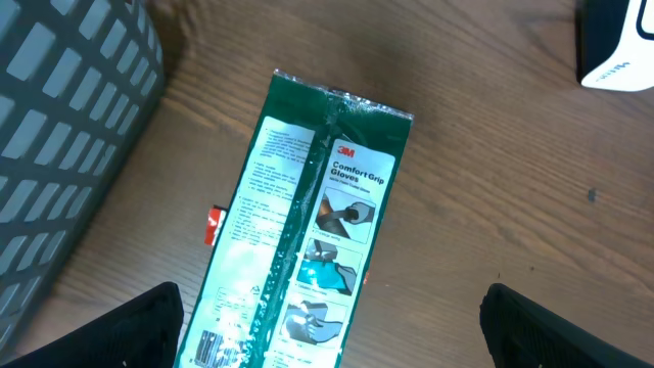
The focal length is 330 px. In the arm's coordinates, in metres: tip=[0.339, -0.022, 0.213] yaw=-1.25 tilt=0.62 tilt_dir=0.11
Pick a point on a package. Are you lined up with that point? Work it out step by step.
Package: pixel (273, 313)
Going straight down, the gripper lands at: (294, 257)
Error right in the image ≈ -0.018 m
Error up in the image ≈ -0.047 m
Image right, in the arm's axes = (cos(yaw), sin(yaw)) = (cos(-1.25), sin(-1.25)) = (0.315, -0.949)
Image up, in the arm's axes = (-sin(yaw), cos(yaw)) = (0.949, 0.315)
Move = error right · image right + error up · image up = -0.018 · (0.315, -0.949) + (-0.047) · (0.949, 0.315) = (-0.050, 0.002) m
New position = tip + move = (0.339, -0.022) + (-0.050, 0.002) = (0.289, -0.020) m
Distance to move = √((-0.050)² + 0.002²) = 0.050 m
Lined up (within 0.02 m)? 0.050 ≥ 0.02, so no
